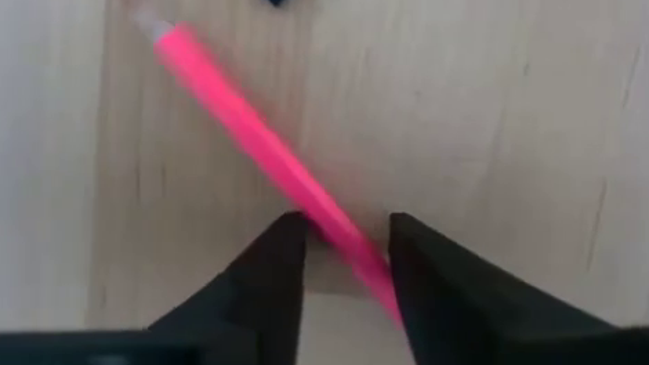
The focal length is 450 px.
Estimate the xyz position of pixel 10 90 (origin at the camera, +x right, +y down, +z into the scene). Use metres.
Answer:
(-0.066, -0.019, 0.089)

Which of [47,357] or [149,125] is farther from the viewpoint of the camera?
[149,125]

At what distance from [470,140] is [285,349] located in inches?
2.24

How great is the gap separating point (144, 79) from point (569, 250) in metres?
0.101

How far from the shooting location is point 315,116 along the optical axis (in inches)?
3.69

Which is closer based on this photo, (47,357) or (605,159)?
(47,357)

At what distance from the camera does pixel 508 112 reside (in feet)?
0.315

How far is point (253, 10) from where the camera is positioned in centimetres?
8.8

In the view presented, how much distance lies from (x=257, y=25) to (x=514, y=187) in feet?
0.214

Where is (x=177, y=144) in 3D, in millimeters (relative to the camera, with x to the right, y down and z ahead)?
(-31, -8, 93)

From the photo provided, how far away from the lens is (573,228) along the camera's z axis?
0.102 meters

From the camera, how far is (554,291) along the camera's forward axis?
105mm

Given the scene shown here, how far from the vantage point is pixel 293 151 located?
3.74 inches

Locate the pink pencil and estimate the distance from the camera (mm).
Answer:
(260,137), 92 mm

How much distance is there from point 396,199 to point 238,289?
4.4cm

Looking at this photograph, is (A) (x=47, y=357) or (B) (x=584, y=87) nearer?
(A) (x=47, y=357)

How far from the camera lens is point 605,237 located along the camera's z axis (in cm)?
10.3

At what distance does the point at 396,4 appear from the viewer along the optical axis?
0.295 feet
